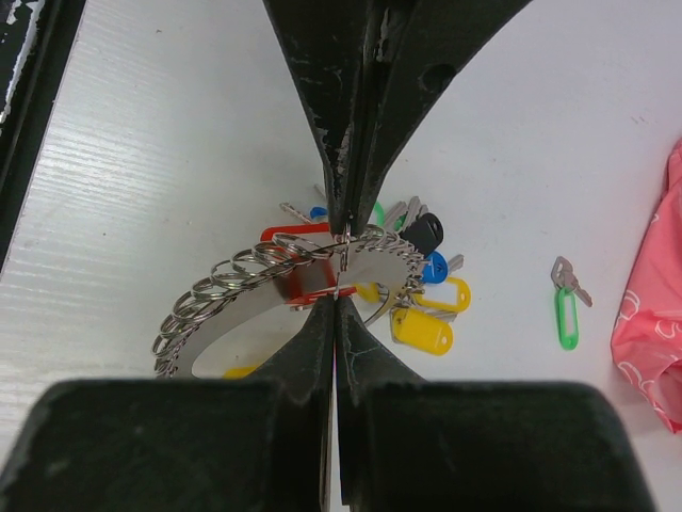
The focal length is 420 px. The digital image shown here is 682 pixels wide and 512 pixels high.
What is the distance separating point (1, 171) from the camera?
176 mm

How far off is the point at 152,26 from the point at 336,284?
0.541ft

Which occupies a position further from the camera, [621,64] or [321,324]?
[621,64]

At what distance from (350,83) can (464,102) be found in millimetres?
233

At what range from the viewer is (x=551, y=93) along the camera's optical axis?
0.345 metres

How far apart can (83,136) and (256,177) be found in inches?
3.24

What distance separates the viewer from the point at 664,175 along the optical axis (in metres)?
0.409

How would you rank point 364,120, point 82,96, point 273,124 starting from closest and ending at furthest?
1. point 364,120
2. point 82,96
3. point 273,124

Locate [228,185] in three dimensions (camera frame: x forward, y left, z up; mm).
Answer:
(219, 59, 38)

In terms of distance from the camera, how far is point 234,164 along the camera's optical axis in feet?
0.727

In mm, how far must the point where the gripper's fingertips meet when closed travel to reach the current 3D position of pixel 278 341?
84

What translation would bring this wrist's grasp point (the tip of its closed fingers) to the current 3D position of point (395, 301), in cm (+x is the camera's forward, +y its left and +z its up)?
(8.1, -3.2, -0.7)

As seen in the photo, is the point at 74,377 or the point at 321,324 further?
the point at 74,377

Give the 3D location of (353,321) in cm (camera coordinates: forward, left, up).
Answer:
(11.5, -0.3, -1.8)

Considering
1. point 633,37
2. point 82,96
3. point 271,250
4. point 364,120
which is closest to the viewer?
point 364,120

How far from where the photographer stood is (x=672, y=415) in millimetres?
302

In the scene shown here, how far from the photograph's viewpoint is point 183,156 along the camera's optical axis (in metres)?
0.210

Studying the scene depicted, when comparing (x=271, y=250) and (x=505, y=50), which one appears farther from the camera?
(x=505, y=50)

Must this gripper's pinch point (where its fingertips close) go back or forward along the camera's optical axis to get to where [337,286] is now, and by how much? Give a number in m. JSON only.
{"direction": "forward", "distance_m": 0.019}

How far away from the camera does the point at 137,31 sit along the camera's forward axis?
207 mm

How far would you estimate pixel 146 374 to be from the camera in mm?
192

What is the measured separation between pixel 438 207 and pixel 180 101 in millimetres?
169

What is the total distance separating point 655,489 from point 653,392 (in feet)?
0.374

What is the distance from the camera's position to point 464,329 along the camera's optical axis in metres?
0.278

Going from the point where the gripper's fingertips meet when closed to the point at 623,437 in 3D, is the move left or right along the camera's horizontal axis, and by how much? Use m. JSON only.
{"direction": "right", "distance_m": 0.023}

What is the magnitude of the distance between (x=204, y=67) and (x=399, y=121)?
6.16 inches

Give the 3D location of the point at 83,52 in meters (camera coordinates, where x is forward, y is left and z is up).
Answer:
(0.195, 0.122, 0.097)
